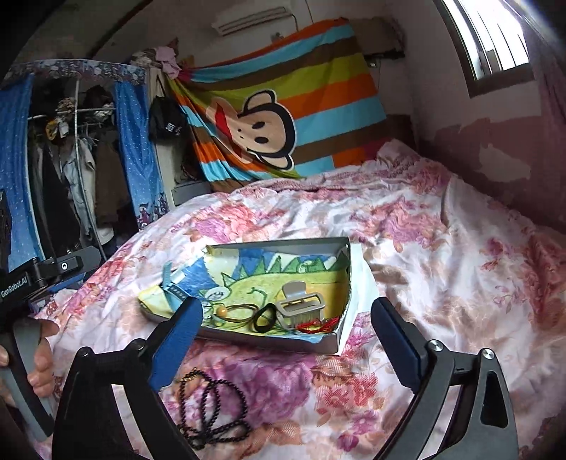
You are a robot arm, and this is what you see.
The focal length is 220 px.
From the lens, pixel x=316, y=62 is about 127 cm away.
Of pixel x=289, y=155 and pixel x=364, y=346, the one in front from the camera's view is pixel x=364, y=346.
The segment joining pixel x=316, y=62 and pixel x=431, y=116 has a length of 95 cm.
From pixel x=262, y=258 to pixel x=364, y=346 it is 30 cm.
